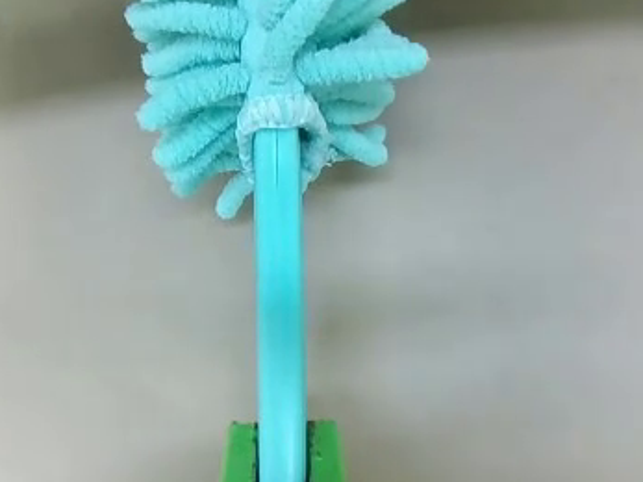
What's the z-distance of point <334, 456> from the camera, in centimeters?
12.9 cm.

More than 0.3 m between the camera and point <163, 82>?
Nope.

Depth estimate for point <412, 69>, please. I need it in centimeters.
14.4 cm.

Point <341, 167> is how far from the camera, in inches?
9.0 in.

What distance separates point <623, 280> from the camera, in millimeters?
217 mm.

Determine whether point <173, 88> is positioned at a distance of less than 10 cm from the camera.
Nope.

